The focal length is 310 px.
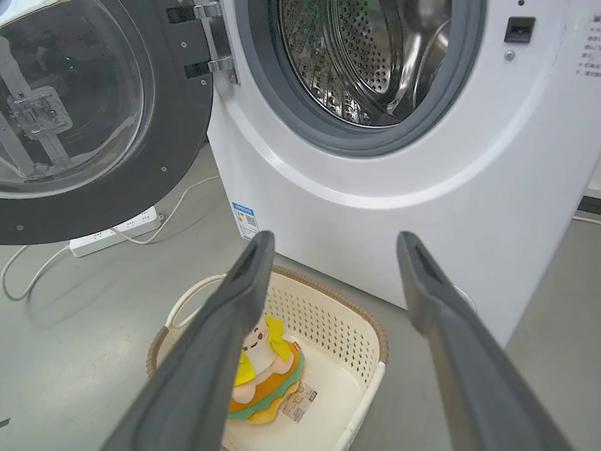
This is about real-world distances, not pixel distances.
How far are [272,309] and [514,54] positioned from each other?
0.520 meters

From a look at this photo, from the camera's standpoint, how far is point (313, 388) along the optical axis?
50.5cm

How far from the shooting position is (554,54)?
0.245m

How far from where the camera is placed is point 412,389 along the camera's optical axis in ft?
1.588

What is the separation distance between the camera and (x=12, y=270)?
0.894 m

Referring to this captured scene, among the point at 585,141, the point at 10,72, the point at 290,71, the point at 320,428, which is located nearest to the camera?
the point at 585,141

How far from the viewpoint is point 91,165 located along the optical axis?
1.535 ft

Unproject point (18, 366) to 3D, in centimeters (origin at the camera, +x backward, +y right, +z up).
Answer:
(-64.2, -56.8, -28.4)

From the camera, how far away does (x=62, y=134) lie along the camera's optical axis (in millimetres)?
426

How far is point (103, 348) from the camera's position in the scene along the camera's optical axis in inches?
25.33

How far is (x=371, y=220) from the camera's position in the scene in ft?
1.588

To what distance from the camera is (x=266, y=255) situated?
0.101 m

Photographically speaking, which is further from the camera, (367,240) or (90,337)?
(90,337)

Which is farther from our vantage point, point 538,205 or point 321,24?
point 321,24

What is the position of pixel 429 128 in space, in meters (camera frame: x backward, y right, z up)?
(-0.365, 0.160, 0.121)

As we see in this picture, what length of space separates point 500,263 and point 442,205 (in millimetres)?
109

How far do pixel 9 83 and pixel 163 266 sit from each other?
523 mm

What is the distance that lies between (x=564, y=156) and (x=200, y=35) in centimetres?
49.6

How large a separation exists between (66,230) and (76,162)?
0.386 ft

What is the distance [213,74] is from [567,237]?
2.792 ft

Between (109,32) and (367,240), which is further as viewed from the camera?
(367,240)

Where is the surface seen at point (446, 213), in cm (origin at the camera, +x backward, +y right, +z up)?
(-39.4, 19.4, 1.7)

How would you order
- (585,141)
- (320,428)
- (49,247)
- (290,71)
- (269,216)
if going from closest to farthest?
(585,141) → (320,428) → (290,71) → (269,216) → (49,247)
